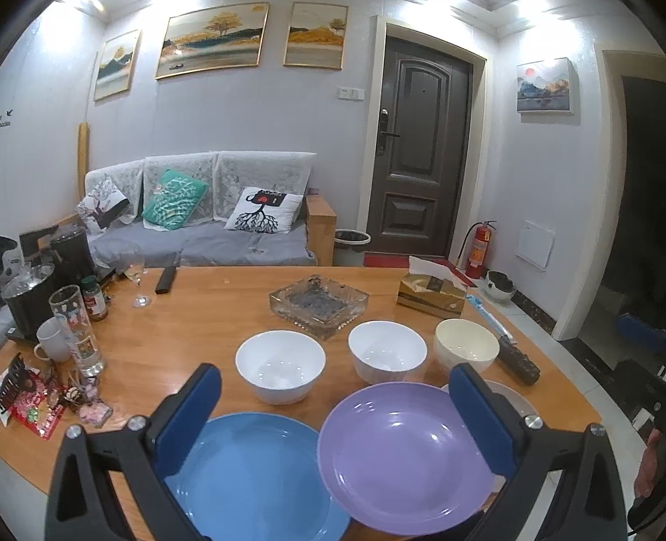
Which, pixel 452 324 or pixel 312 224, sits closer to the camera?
pixel 452 324

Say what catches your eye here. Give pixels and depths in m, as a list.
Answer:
- purple plate (402,454): 0.241 m
- worktop (205,323): 0.482 m
- blue plate (257,481): 0.215 m

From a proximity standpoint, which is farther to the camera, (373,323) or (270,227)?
(270,227)

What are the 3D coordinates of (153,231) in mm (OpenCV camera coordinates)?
(-1110, -261, 1386)

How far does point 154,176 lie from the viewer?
146.9 centimetres

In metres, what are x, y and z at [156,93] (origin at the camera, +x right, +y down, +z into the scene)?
(-1.288, -1.330, 1.332)

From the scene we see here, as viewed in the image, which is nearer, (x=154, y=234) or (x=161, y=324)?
(x=161, y=324)

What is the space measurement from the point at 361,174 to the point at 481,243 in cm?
109.9

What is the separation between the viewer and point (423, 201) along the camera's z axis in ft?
7.230

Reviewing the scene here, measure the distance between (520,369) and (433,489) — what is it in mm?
311

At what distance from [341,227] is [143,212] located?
1.449 meters

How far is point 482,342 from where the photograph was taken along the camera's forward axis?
412 millimetres

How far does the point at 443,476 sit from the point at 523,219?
1.997 m

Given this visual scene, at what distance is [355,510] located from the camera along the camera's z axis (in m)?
0.162

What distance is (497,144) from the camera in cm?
178.2

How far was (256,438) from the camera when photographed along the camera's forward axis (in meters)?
0.264

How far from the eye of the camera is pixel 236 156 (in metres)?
1.555

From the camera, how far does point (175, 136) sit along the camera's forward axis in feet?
4.950
